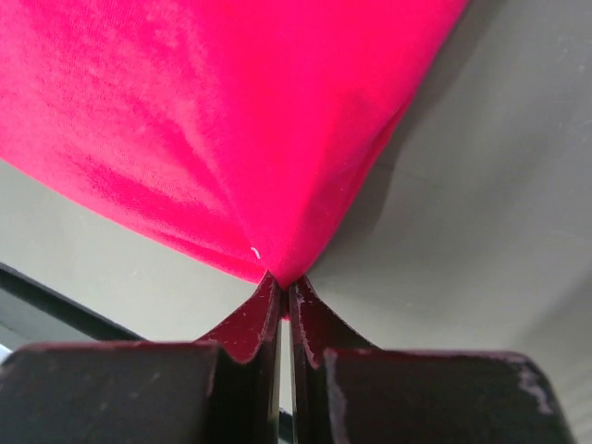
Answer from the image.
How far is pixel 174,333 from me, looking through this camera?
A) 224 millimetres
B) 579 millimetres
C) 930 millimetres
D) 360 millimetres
A
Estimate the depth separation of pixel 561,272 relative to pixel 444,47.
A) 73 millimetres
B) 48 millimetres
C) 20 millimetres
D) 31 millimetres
C
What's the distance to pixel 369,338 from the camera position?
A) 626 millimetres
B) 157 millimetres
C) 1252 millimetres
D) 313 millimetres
B
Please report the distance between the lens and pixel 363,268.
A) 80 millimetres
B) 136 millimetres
B
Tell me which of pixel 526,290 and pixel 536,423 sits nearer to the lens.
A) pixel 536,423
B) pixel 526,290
A
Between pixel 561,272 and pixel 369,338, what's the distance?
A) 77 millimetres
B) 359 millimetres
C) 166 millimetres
A
